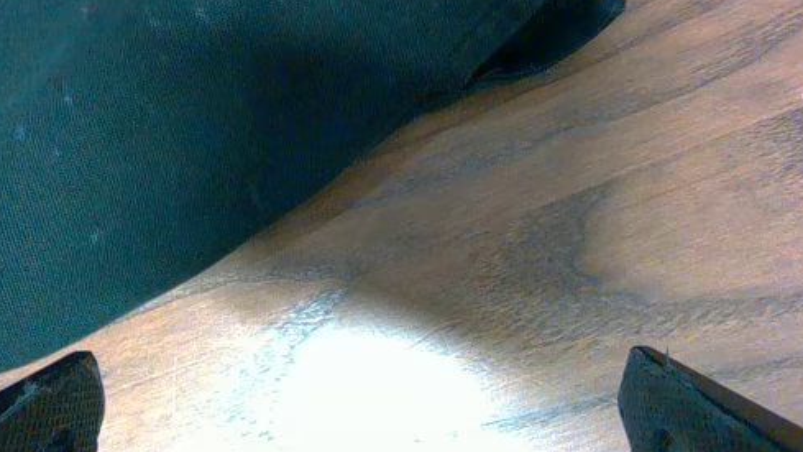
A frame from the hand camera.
**Question:** Given the gripper's current pointing direction, how far ahead of the fingertips is the dark fabric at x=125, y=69?
**Answer:** The dark fabric: 78 mm.

**Question:** Verify: TCP axis passes within 42 mm of the dark fabric. (yes/no)
**Answer:** no

